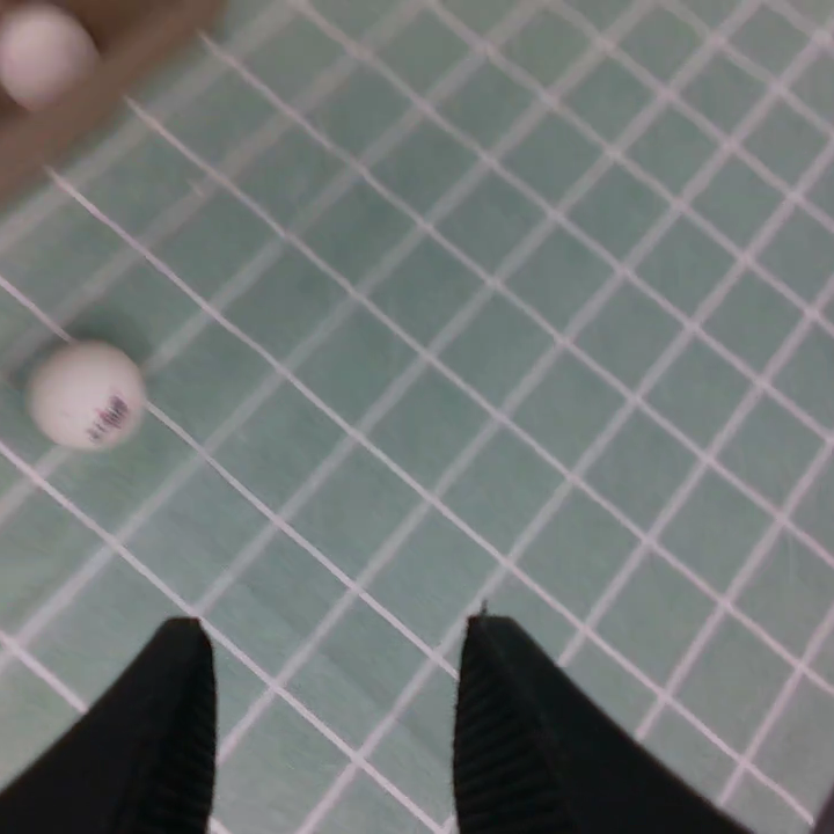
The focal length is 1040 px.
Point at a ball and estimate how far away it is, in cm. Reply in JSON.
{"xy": [88, 397], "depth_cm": 37.9}
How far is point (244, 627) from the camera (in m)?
0.392
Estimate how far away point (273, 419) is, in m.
0.424
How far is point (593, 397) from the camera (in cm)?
45.4
